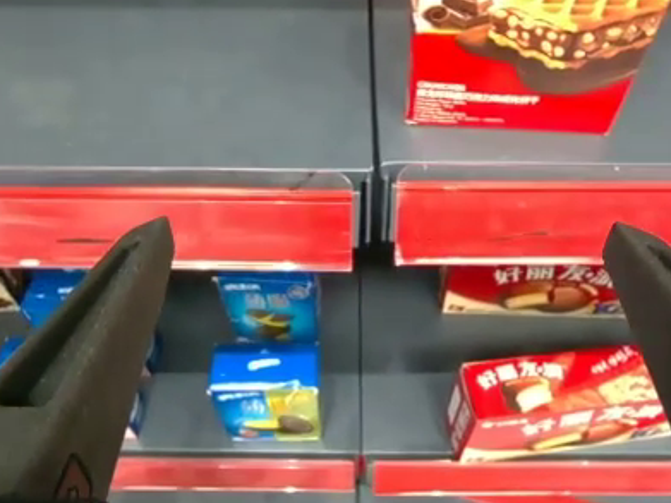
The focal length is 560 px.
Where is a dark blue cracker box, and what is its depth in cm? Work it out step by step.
Pixel: (265, 378)
Edges: (208, 392), (318, 392)
Size in the image = 318 - 208 = 110 px
Actual size ≈ 9.5 cm
Distance = focal length · actual size / size in the image = 560 · 9.5 / 110 = 48.4 cm
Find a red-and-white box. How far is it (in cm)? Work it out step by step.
Pixel: (536, 18)
Edges: (412, 35), (652, 40)
Size in the image = √((652 - 412)² + (40 - 35)²) = 240 px
Actual size ≈ 9.6 cm
Distance = focal length · actual size / size in the image = 560 · 9.6 / 240 = 22.4 cm
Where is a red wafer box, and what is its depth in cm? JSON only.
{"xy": [536, 404], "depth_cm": 49.4}
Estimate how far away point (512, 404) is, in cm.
49.5
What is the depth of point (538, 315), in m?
0.665
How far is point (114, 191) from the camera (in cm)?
25.3
